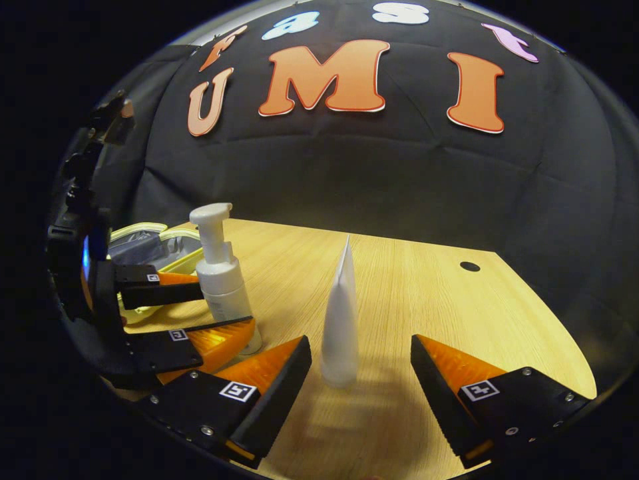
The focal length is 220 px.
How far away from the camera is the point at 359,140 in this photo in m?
0.48

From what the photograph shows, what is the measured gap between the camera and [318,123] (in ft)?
1.59

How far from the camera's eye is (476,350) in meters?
0.19

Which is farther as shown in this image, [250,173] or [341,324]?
[250,173]

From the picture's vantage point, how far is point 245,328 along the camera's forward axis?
16.9cm

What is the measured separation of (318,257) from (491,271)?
41.9 cm

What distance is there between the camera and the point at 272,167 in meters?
0.60

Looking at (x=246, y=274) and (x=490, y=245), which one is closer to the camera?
(x=246, y=274)

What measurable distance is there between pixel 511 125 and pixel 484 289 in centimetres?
48.2

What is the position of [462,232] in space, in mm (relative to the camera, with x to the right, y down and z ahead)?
(392, -28, 497)

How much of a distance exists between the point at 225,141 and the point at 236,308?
0.65 m

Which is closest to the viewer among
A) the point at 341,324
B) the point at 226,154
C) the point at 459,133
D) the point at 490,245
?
the point at 341,324

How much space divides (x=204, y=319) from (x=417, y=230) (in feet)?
1.81

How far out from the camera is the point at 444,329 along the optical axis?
240 mm

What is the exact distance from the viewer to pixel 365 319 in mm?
282

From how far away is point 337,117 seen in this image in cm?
46.2

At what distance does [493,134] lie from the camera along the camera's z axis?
33.4cm

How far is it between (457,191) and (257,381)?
0.57 m

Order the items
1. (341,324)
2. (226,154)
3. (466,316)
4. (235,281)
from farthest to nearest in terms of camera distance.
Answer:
(226,154), (466,316), (235,281), (341,324)

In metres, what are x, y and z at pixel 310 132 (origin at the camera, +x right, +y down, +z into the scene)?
(-0.037, -0.323, 0.505)

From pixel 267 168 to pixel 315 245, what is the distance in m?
0.31

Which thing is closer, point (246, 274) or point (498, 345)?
point (498, 345)

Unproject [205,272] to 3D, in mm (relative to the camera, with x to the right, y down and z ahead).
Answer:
(-103, 31, 170)
